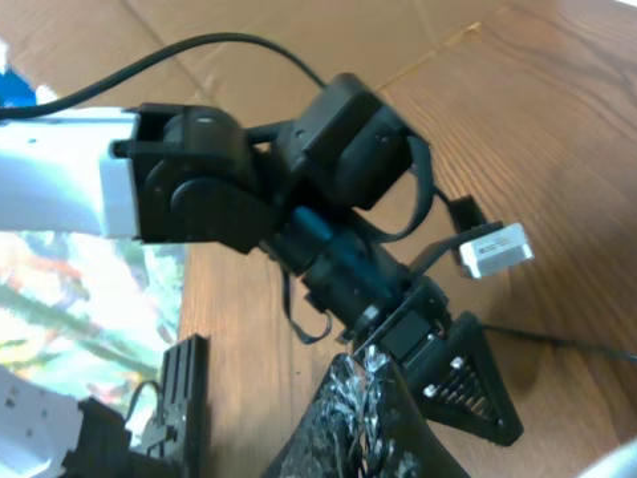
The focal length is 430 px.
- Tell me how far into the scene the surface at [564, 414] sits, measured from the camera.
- Approximately 316 mm.
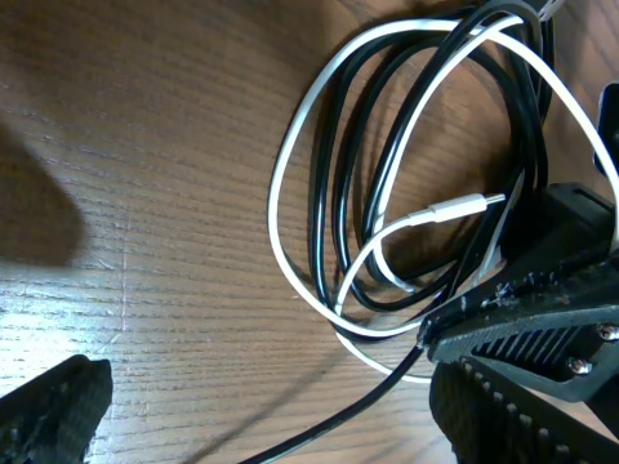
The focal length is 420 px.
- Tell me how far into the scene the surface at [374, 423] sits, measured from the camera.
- Approximately 238 mm.
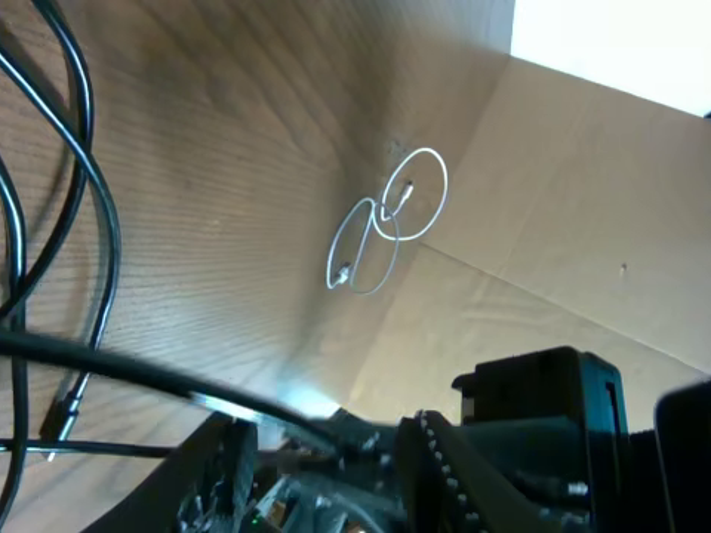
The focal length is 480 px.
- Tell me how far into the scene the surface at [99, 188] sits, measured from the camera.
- Approximately 165 mm.
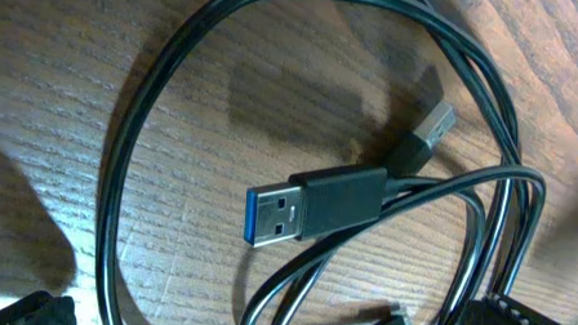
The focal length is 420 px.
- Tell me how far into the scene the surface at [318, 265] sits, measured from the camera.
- Approximately 131 mm.
